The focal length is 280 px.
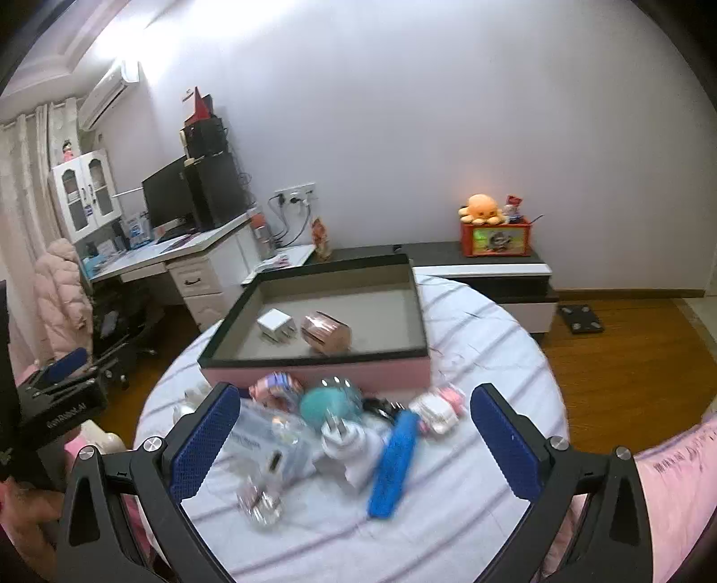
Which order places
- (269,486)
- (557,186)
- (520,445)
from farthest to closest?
1. (557,186)
2. (269,486)
3. (520,445)

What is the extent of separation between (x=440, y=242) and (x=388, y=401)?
1254mm

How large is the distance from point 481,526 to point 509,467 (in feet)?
0.496

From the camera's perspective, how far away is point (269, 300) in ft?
1.661

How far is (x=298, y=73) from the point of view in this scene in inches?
39.45

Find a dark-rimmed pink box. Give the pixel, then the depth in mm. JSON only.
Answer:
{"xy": [313, 374], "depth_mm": 286}

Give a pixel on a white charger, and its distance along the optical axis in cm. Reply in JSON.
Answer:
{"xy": [275, 324], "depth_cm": 39.6}

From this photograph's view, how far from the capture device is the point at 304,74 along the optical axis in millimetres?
1003

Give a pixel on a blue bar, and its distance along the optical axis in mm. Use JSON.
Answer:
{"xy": [395, 462], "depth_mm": 204}

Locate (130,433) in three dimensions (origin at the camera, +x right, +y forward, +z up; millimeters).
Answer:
(-1297, 1094, -733)

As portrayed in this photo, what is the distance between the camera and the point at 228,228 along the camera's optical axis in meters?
1.217

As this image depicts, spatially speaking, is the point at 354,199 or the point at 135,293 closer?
the point at 354,199

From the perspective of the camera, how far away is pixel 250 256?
4.616ft

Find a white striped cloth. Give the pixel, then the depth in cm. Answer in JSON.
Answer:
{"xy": [484, 341], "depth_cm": 32.3}

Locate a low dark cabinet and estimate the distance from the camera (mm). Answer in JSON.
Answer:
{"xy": [488, 265], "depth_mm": 1097}

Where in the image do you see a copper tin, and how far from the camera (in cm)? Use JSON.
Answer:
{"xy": [325, 332], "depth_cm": 33.3}

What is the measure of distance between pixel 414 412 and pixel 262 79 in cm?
161.9

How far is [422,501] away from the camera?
0.182 metres

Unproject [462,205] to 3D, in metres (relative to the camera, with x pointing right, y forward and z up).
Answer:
(0.557, 1.260, 0.519)

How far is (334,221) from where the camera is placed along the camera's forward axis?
1.452 metres

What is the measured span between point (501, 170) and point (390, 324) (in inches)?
47.92

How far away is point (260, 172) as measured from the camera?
4.458 feet
